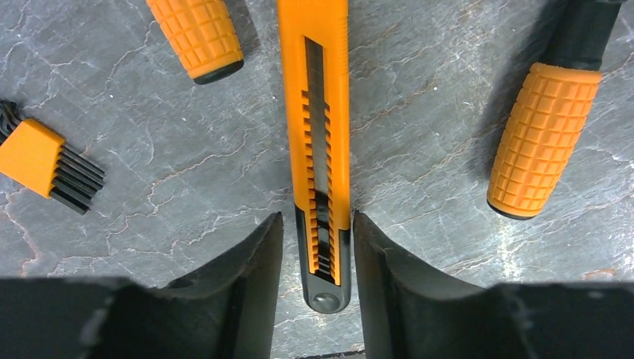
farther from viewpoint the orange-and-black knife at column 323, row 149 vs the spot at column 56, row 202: The spot at column 56, row 202.
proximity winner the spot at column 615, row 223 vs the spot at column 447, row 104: The spot at column 447, row 104.
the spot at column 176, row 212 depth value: 16.6 centimetres.
